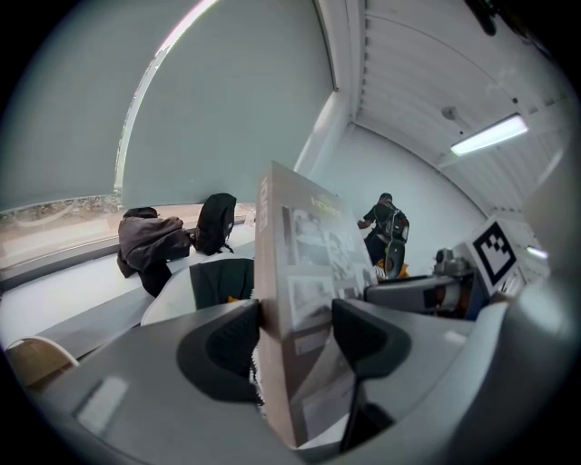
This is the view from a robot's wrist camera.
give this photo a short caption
gripper holding a box-like object indoors
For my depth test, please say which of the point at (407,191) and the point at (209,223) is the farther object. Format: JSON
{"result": "point at (407,191)"}
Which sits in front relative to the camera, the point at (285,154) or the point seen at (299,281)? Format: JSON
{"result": "point seen at (299,281)"}
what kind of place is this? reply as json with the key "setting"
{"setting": "indoor room with white walls and ceiling lights"}
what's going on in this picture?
a fisheye view shows a black two-fingered gripper around an upright brownish, book- or box-shaped object with pictures on it, with a person wearing a backpack in the background.
